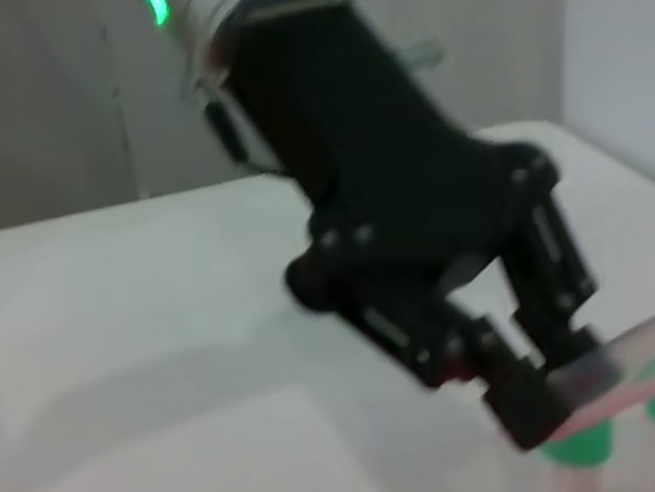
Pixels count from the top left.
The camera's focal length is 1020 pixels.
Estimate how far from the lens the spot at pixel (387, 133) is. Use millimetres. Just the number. 301
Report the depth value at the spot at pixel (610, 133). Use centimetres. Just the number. 77.2
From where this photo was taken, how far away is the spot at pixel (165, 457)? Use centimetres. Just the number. 50.7
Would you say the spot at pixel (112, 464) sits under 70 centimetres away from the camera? yes
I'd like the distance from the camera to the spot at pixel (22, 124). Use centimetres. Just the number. 159.8
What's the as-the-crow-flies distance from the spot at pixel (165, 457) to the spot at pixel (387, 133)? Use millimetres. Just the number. 266
